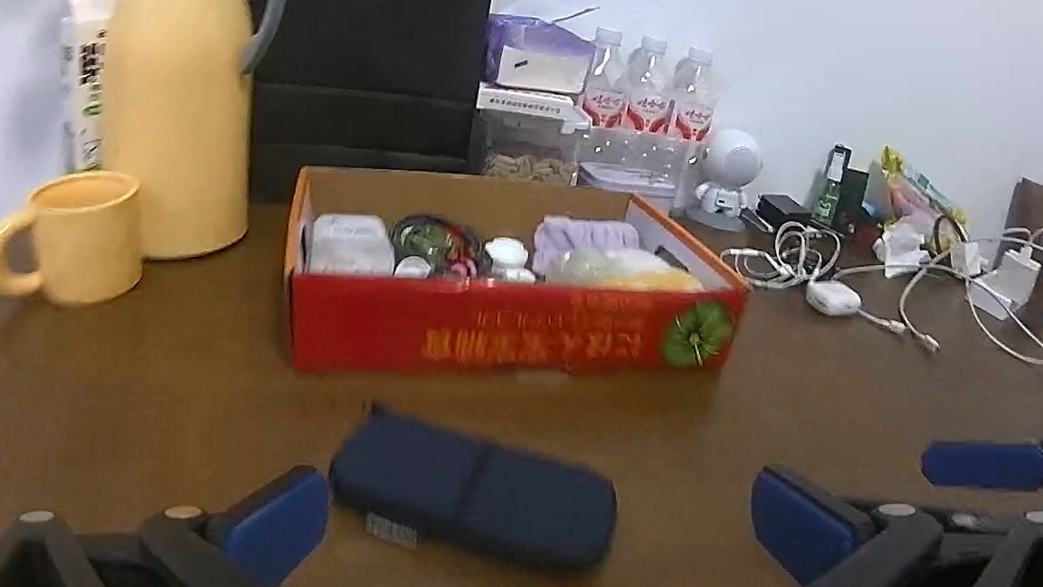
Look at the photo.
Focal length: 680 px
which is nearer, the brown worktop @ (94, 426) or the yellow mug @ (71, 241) The brown worktop is closer to the camera.
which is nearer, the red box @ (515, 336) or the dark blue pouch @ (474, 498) The dark blue pouch is closer to the camera.
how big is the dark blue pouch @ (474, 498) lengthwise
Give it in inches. That's around 5.5 in.
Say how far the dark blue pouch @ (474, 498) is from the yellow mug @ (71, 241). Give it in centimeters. I get 34.6 cm.
